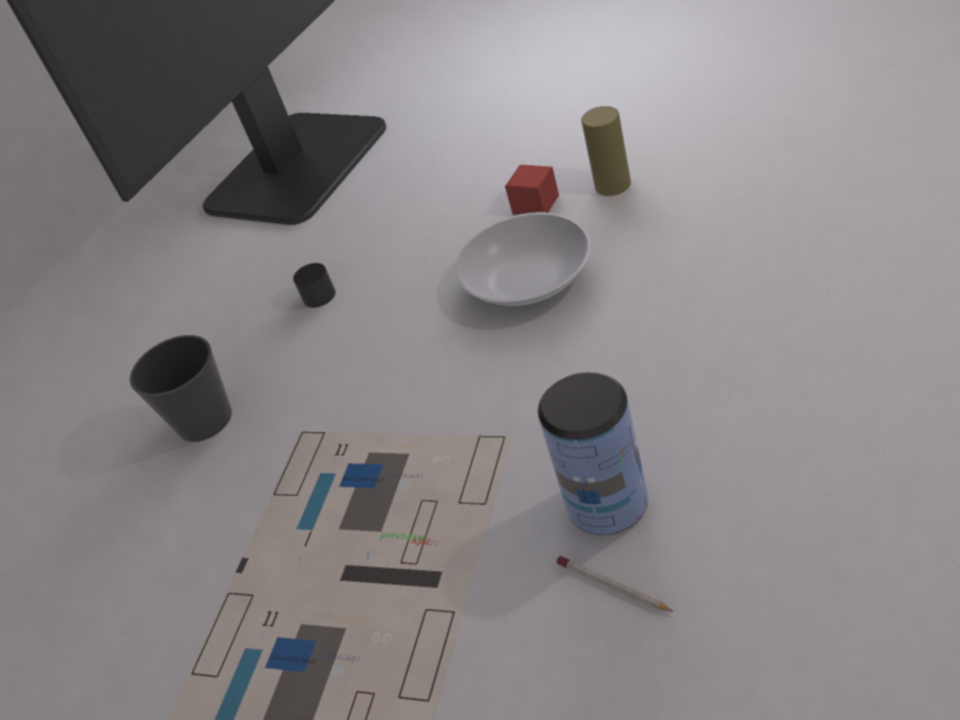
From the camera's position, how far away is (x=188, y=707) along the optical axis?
2.638 feet

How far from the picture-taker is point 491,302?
3.347 ft

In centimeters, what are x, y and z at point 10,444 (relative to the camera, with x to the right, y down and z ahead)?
(-48.2, 8.7, 108.5)

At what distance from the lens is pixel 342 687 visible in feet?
2.572

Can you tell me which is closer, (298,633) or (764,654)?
(764,654)

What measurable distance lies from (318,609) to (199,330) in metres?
0.422

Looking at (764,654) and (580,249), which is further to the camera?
(580,249)

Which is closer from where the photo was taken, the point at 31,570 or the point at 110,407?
the point at 31,570

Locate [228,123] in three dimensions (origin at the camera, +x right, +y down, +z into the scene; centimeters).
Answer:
(-35.2, -33.1, 148.0)

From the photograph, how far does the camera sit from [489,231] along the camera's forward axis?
1100 millimetres

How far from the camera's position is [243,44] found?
1221 mm

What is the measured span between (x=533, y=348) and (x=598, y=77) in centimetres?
48.5

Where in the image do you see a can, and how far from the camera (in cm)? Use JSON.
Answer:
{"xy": [594, 452], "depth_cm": 75.3}

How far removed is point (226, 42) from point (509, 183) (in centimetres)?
36.7

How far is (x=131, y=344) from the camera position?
115.9 centimetres

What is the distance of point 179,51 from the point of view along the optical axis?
1138 millimetres

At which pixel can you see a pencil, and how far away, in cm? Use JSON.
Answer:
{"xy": [612, 584], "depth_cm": 78.4}

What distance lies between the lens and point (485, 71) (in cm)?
140.7

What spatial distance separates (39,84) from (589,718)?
1477mm
